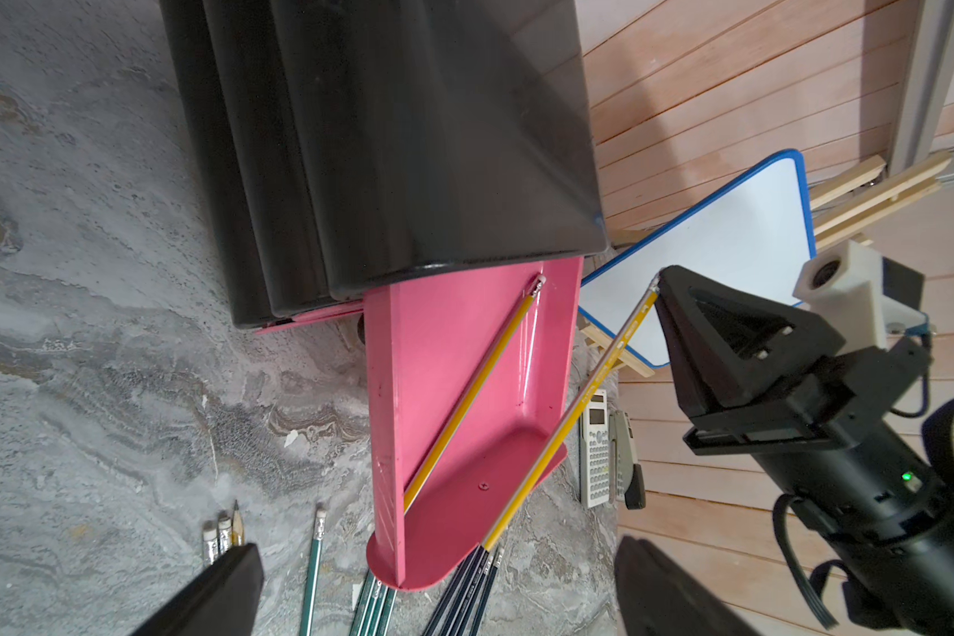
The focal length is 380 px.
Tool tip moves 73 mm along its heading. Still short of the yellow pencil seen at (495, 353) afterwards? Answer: Yes
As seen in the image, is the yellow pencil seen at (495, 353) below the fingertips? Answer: No
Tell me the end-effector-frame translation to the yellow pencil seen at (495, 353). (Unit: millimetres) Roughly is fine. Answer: right 38, down 31 and forward 156
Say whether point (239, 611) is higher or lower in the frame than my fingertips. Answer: Lower
